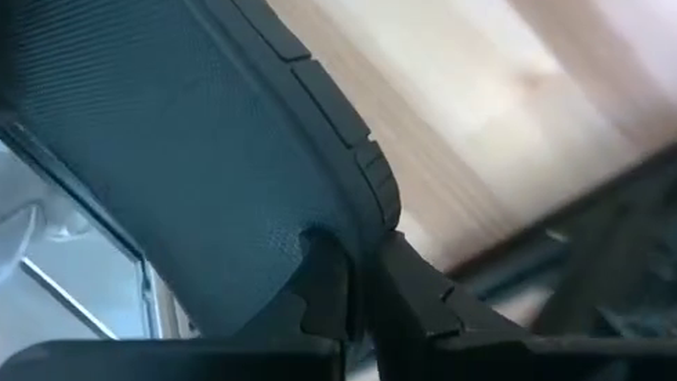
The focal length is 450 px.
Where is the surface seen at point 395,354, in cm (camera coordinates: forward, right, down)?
(7.5, 0.9, 2.7)

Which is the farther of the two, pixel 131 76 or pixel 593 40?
pixel 593 40

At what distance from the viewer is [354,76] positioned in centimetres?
19.1

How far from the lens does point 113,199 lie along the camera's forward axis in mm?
146

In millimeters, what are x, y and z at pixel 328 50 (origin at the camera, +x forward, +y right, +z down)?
(188, -5, -60)

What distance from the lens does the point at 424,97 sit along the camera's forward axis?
18.9cm

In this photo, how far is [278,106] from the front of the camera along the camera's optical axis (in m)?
0.10

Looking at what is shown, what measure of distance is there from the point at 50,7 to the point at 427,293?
5.00 inches

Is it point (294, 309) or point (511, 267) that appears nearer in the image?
point (294, 309)

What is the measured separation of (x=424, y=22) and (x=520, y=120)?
0.182ft

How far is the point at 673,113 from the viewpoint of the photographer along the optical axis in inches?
6.76

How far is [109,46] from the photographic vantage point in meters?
0.12

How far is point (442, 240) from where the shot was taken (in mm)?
220

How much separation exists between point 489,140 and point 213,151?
0.405 ft

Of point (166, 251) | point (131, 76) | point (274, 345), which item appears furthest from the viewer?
point (166, 251)

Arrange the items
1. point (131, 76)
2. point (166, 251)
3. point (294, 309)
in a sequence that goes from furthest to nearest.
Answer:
point (166, 251) > point (131, 76) > point (294, 309)

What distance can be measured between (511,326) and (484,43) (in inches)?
5.40

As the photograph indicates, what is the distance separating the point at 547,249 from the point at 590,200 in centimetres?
2.7

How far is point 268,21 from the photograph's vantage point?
102 millimetres

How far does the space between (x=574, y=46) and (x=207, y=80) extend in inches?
5.35

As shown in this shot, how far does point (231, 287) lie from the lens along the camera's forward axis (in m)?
0.13

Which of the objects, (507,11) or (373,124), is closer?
(507,11)

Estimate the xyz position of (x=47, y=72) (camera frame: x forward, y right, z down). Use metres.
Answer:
(0.132, -0.091, -0.037)
